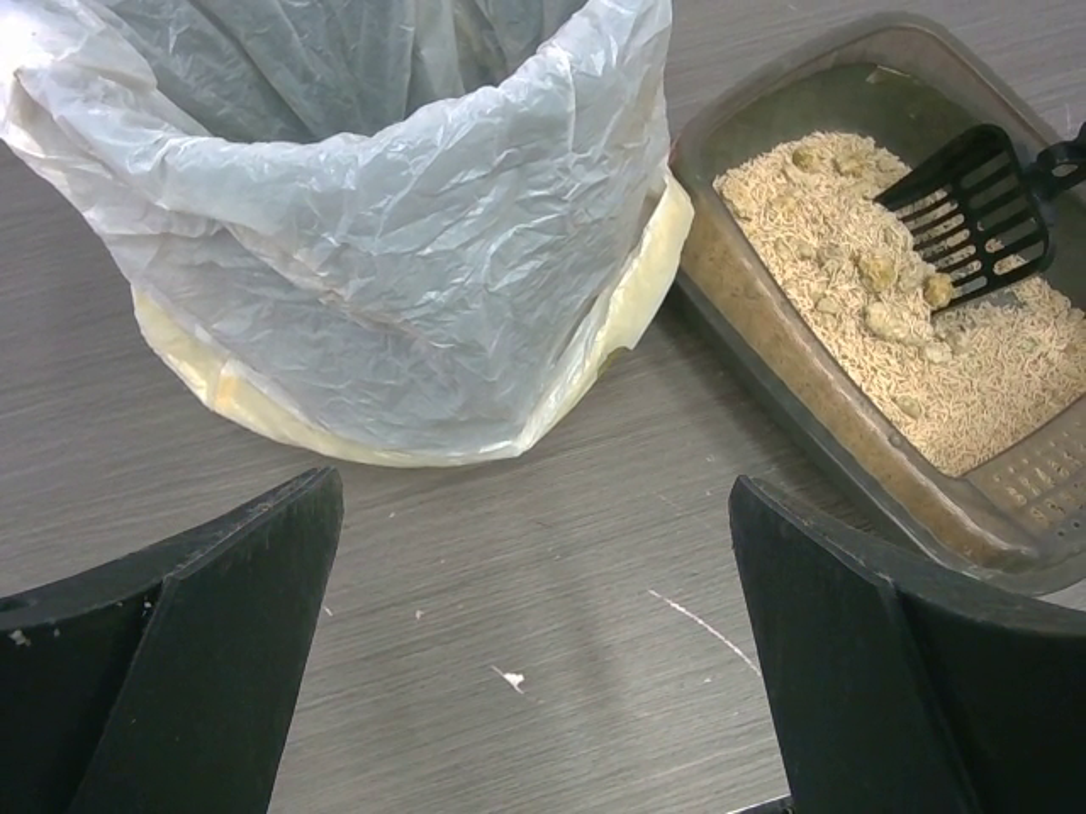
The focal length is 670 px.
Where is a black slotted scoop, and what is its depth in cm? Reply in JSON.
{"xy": [971, 207], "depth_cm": 41.9}
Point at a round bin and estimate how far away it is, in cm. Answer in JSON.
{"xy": [374, 236], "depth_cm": 19.9}
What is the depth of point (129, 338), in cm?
48.2
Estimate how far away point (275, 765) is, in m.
0.115
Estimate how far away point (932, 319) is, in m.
0.445
